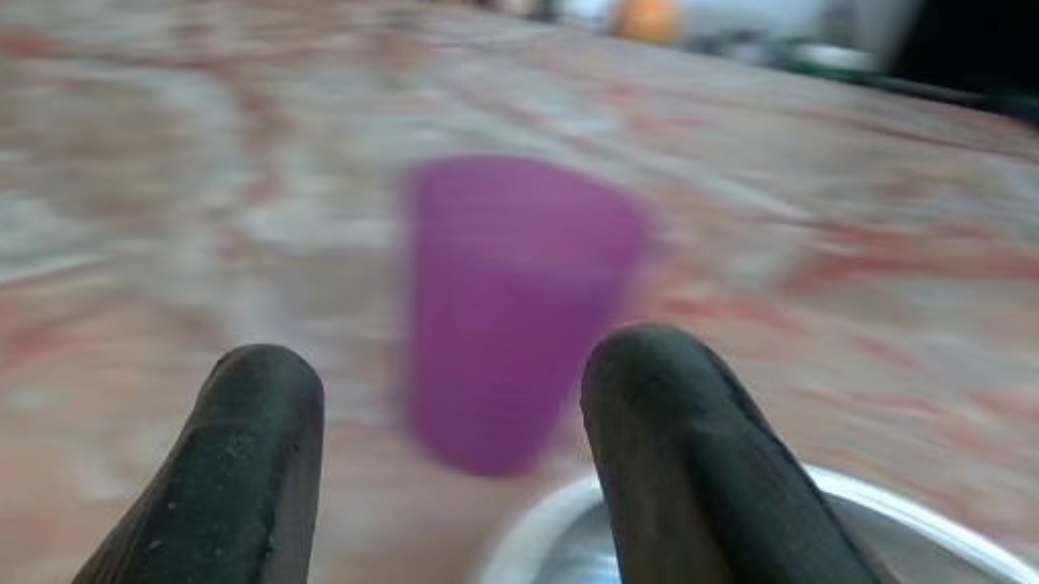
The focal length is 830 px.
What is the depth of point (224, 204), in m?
0.387
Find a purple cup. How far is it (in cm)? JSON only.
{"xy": [489, 351], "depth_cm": 22.3}
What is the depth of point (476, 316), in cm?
21.7
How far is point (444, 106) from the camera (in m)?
0.542
